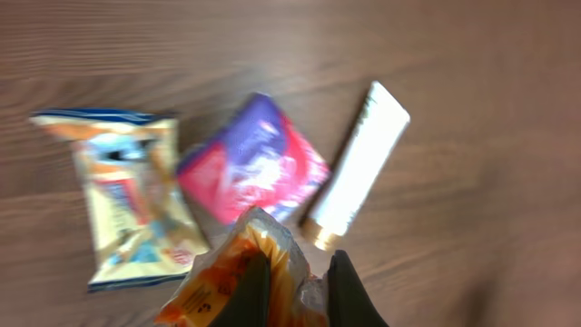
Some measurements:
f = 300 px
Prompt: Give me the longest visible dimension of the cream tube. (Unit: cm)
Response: 21.0 centimetres

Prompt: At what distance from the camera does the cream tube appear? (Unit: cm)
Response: 37.3 centimetres

